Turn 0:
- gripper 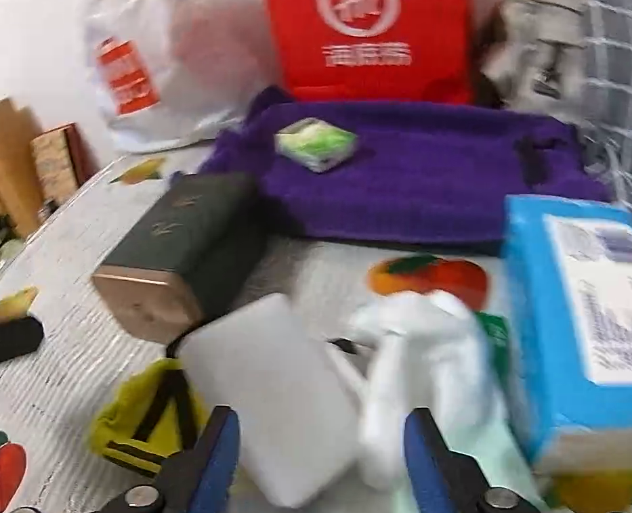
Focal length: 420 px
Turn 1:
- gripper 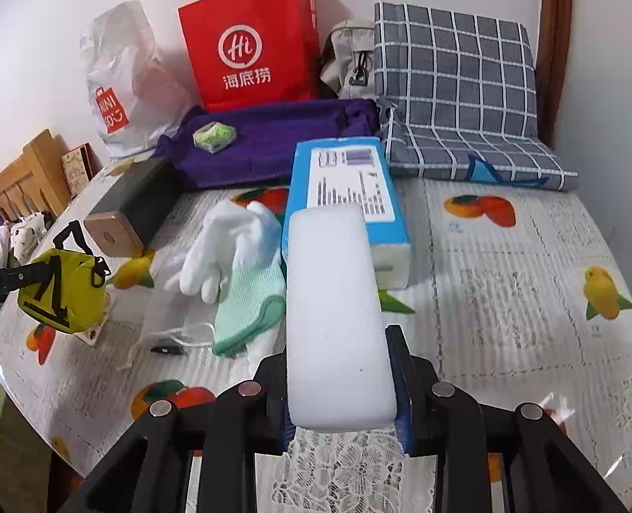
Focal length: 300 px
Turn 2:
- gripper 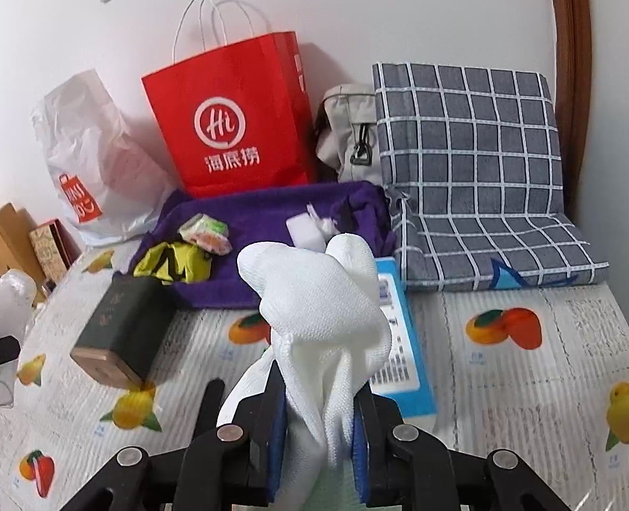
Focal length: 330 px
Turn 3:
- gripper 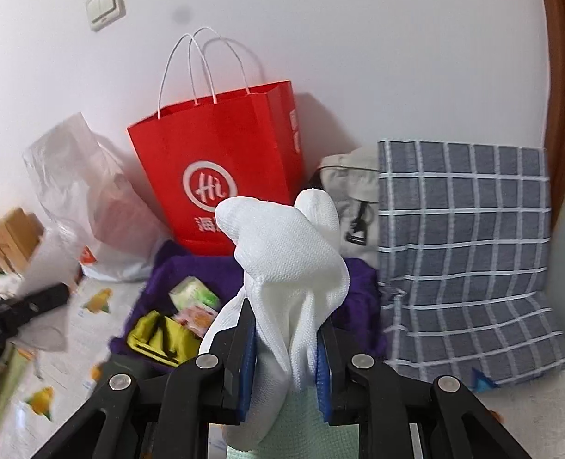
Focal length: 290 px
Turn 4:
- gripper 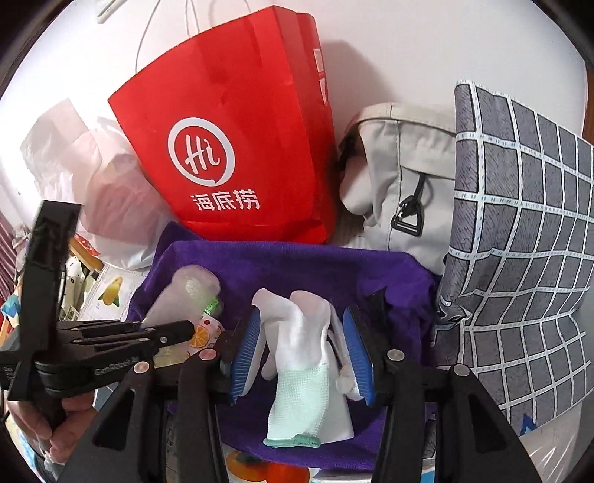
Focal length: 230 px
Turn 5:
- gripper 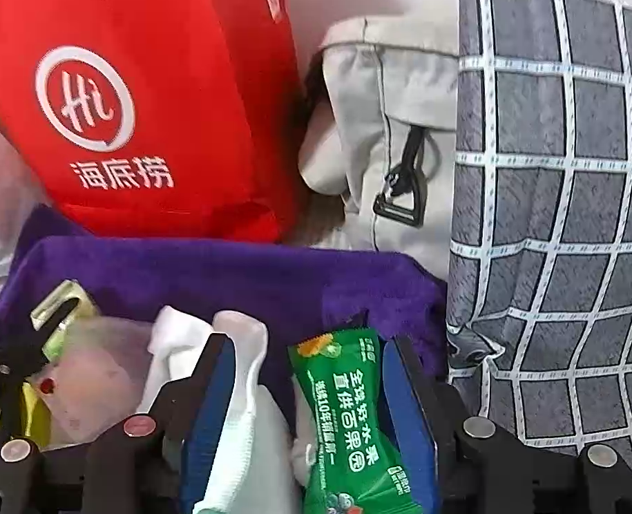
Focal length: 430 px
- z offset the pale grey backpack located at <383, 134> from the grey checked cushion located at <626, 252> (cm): 6.7
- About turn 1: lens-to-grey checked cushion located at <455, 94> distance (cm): 36.3
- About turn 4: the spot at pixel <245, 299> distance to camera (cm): 26.3
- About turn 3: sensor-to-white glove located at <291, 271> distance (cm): 10.1
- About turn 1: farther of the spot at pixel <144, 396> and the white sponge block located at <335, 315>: spot at pixel <144, 396>
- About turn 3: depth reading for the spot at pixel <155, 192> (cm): 43.8
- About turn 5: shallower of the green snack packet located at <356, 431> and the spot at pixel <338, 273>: green snack packet located at <356, 431>
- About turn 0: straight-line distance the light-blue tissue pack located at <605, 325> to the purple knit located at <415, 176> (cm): 24.5
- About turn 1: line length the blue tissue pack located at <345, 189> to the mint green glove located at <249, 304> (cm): 11.7
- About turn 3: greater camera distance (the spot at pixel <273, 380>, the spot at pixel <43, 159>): spot at pixel <43, 159>
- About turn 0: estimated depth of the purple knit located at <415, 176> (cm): 37.6
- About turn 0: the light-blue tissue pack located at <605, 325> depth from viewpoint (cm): 15.8
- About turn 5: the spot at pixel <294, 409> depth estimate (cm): 22.8
